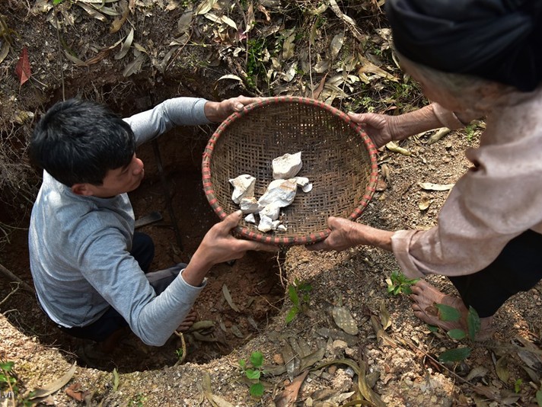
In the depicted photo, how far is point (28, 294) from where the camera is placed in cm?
270

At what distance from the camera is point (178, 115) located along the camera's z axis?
220 cm

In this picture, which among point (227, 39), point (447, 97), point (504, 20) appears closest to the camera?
point (504, 20)

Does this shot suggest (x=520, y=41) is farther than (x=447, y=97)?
No

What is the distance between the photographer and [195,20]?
2600 millimetres

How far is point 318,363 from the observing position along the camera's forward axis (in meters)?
1.94

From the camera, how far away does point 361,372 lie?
189cm

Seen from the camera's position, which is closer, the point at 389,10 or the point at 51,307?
the point at 389,10

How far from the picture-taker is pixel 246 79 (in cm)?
256

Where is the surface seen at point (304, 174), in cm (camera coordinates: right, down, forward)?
(17, -15, 222)

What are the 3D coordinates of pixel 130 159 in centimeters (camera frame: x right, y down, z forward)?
(-53, -17, 165)

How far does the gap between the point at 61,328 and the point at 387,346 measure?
1.71 m

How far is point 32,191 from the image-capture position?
2737 millimetres

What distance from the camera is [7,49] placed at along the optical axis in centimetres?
252

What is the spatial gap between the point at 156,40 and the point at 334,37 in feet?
3.54

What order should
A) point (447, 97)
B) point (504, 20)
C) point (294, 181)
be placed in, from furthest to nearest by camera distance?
point (294, 181) > point (447, 97) > point (504, 20)

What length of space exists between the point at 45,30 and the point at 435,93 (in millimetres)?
2336

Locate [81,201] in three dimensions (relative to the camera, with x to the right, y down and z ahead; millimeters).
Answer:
(-754, -8, 1721)

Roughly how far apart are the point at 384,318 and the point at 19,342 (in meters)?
1.68

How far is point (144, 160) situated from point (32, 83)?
882 millimetres

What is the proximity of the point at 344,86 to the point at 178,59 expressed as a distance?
1006 mm

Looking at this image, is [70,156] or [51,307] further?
[51,307]

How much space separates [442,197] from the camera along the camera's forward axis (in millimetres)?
2321
